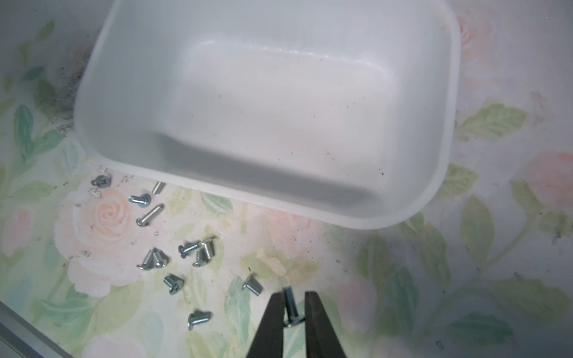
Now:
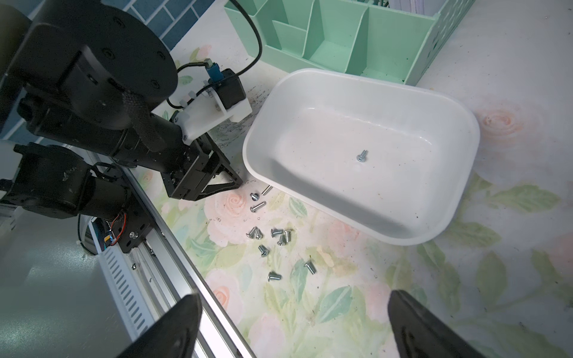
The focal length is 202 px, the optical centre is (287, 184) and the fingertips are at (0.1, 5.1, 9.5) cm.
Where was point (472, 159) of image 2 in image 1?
[456, 69]
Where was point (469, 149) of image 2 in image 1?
[450, 54]
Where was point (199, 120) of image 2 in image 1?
out of view
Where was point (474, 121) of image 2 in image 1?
[448, 13]
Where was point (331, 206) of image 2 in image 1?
[263, 189]
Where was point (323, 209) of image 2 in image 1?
[250, 199]
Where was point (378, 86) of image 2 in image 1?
out of view
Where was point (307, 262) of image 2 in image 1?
[246, 279]
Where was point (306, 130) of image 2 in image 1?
[207, 79]
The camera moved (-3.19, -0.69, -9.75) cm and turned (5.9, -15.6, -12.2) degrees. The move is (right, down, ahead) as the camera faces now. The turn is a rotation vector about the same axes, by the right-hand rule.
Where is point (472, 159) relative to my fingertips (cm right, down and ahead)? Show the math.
In image 1: (456, 69)
Lens distortion: small
Without the rotation = (456, 69) rotated by (-5.9, 15.6, 12.2) degrees = (595, 115)
Disparity in x = 595 - 472 = 123 px
Pixels from centre = 595 - 287 = 308 px
Depth = (focal length * move right - pixels from centre * move ahead) / disparity = (202 * (-3.19) - 308 * (-9.75)) / 123 = (-644.38 - (-3003)) / 123 = 2358.62 / 123 = 19.2 cm
Right of the camera = (x - centre x) * depth / focal length = (472 - 287) * 19.2 / 202 = 17.6 cm
Down from the camera = (y - centre y) * depth / focal length = (159 - 184) * 19.2 / 202 = -2.4 cm
From the fingertips = (right, down, depth) - fingertips = (17.6, -2.4, 19.2) - (0.1, 5.1, 9.5) = (17.5, -7.5, 9.7) cm
Between the fingers? no
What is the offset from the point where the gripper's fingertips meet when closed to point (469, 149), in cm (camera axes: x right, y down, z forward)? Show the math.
In image 1: (450, 54)
Lens distortion: small
Without the rotation = (450, 54) rotated by (-5.9, 15.6, 12.2) degrees = (587, 96)
Disparity in x = 587 - 469 = 118 px
Pixels from centre = 587 - 287 = 300 px
Depth = (focal length * move right - pixels from centre * move ahead) / disparity = (202 * (-3.19) - 300 * (-9.75)) / 118 = (-644.38 - (-2925)) / 118 = 2280.62 / 118 = 19.3 cm
Right of the camera = (x - centre x) * depth / focal length = (469 - 287) * 19.3 / 202 = 17.4 cm
Down from the camera = (y - centre y) * depth / focal length = (149 - 184) * 19.3 / 202 = -3.3 cm
From the fingertips = (right, down, depth) - fingertips = (17.4, -3.3, 19.3) - (0.1, 5.1, 9.5) = (17.3, -8.4, 9.8) cm
Between the fingers? no
